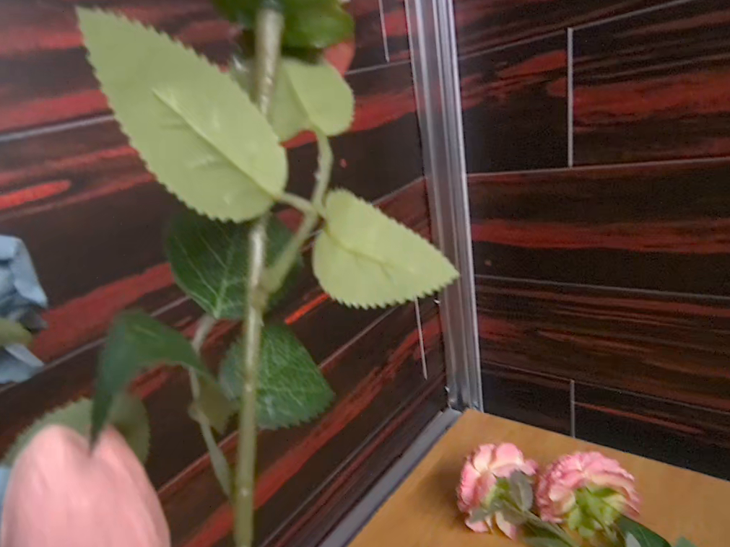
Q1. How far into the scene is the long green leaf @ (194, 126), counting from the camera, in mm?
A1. 104 mm.

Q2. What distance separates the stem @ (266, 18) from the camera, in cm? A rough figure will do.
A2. 13 cm.

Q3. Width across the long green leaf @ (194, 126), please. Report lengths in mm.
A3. 24 mm.

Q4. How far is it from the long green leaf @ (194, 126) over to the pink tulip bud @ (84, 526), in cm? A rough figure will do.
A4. 8 cm.

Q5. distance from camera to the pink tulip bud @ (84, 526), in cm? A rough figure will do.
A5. 9 cm.

